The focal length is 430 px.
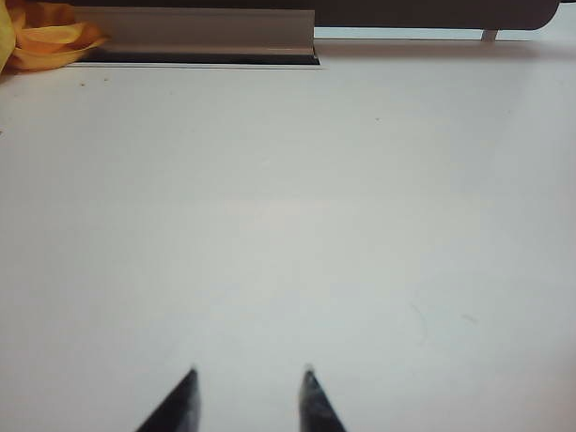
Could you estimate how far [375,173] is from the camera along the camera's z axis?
396mm

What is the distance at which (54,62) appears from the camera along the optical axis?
59.5 cm

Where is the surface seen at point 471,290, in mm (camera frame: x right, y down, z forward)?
(120, 49, 280)

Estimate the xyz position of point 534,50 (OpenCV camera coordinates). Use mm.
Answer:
(416, -281, 720)

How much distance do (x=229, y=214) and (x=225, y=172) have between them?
65 mm

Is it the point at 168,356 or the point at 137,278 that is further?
the point at 137,278

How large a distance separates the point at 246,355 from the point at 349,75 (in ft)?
1.55

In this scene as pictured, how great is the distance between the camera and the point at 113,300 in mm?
268

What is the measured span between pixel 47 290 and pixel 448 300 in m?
0.26

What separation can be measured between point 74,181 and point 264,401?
0.26 meters

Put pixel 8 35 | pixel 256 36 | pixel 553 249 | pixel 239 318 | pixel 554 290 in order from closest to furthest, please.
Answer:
pixel 239 318 < pixel 554 290 < pixel 553 249 < pixel 8 35 < pixel 256 36

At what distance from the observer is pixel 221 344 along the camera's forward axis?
0.24 metres

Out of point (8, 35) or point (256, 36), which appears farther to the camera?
point (256, 36)

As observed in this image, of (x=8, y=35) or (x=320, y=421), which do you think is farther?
(x=8, y=35)

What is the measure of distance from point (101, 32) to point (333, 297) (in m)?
0.61

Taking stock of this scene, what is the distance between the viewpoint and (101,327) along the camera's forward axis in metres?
0.25

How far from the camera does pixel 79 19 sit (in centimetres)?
66.5

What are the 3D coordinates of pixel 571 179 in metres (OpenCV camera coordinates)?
(0.263, -0.034, 0.395)

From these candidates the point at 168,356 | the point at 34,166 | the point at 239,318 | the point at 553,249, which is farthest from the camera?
the point at 34,166

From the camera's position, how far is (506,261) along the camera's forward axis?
11.92 inches

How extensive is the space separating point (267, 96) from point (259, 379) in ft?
1.28

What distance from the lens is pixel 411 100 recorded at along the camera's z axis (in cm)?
53.7

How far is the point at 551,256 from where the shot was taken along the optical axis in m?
0.31
